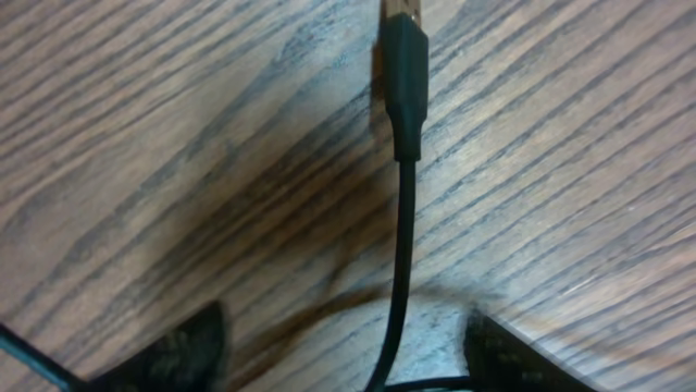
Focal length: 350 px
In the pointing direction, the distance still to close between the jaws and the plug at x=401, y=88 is 2.4 cm.
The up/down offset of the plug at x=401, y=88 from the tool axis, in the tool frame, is 5.7 cm up.
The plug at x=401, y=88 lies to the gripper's right.
